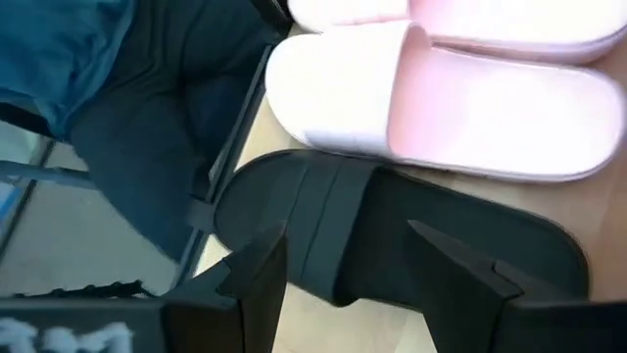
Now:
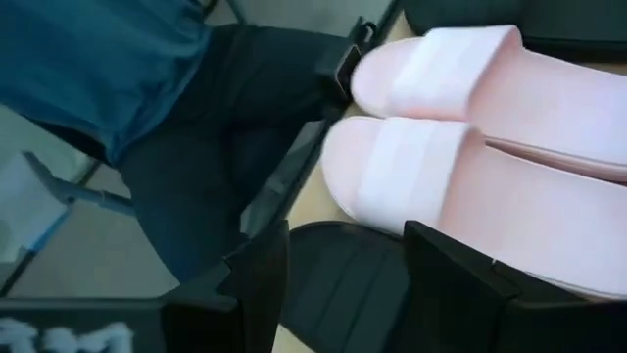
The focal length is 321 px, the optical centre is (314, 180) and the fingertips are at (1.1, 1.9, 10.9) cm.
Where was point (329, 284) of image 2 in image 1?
[285, 212]
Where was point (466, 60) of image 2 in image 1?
out of view
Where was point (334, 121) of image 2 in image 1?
[275, 45]
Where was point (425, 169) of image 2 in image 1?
[370, 77]
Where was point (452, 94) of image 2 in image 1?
out of view
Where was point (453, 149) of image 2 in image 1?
[396, 47]
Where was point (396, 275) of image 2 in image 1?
[348, 194]
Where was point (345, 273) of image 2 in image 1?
[299, 198]
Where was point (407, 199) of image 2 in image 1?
[355, 116]
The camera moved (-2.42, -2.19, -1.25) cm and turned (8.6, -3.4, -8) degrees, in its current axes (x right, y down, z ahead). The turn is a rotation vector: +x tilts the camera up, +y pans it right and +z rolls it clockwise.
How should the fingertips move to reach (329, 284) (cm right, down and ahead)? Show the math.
Match in image 1: (285, 212)
Lens distortion: small
Without the rotation = (285, 212) rotated by (-8.6, 3.4, 8) degrees = (296, 258)
Shift in x = 296 - 329 = -33 px
Pixels from centre = 296 - 314 = -18 px
Depth = (focal length × move right - pixels from centre × move ahead) / shift = (321 × (-2.42) - (-18) × (-1.25)) / (-33) = (-776.82 - 22.5) / (-33) = -799.32 / (-33) = 24.2 cm
Right of the camera = (x - centre x) × depth / focal length = (329 - 314) × 24.2 / 321 = 1.1 cm
Down from the camera = (y - centre y) × depth / focal length = (284 - 180) × 24.2 / 321 = 7.8 cm
Offset = (right, down, depth) - fingertips = (1.1, 7.8, 24.2) - (1.1, 1.9, 10.9) = (0.0, 5.9, 13.3) cm
Between the fingers? no
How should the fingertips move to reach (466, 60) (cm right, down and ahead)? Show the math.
Match in image 1: out of view, so can't triangulate
Depth ≈ 25.2 cm
Right of the camera ≈ 12.1 cm
Down from the camera ≈ -9.5 cm
Offset = (right, down, depth) - fingertips = (12.1, -9.5, 25.2) - (1.1, 1.9, 10.9) = (11.0, -11.4, 14.3) cm
Between the fingers? no
